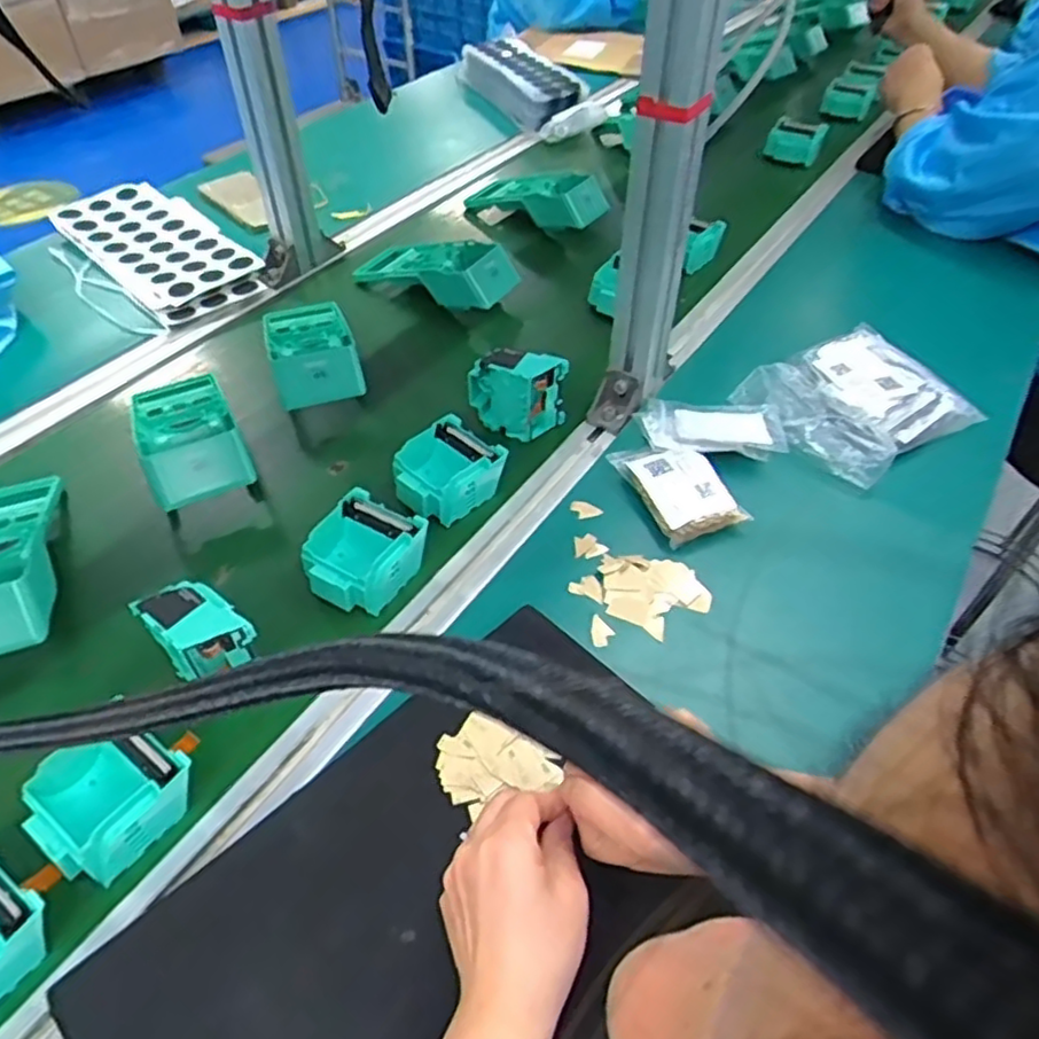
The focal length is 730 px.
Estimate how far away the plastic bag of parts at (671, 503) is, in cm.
61.3
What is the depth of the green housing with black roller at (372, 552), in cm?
56.4
